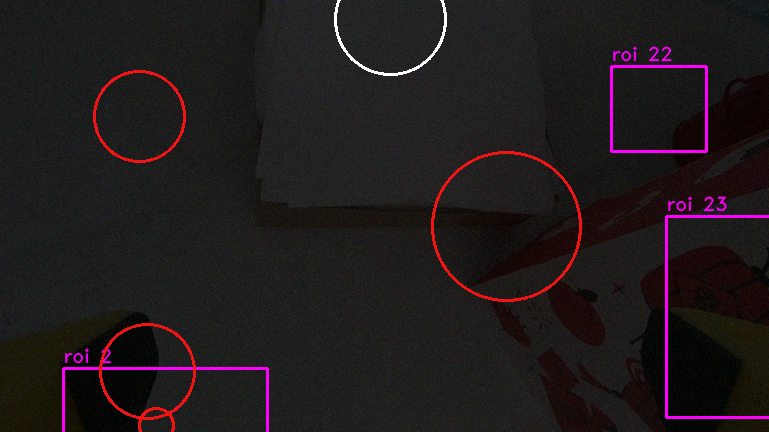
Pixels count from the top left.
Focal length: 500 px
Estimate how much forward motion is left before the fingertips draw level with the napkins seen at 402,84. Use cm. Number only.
26.8

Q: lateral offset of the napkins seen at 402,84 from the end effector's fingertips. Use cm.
right 0.5

